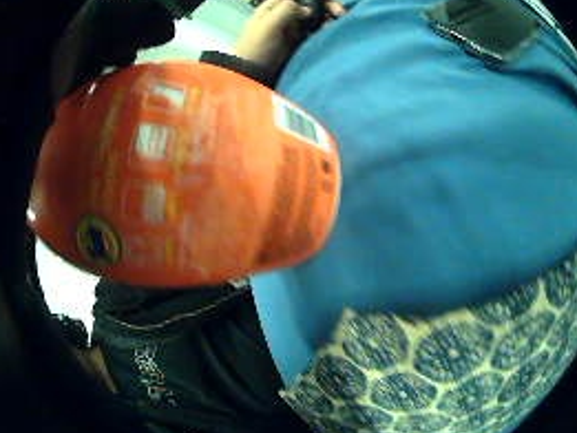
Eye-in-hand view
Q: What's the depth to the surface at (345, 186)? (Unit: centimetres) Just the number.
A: 10.0
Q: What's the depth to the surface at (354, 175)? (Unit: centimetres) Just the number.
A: 9.5
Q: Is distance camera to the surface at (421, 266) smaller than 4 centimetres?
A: No.
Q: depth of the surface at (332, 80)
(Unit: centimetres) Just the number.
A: 10.6
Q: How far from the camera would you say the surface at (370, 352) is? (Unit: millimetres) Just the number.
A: 70
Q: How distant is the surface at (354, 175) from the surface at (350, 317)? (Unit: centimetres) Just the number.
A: 8.6
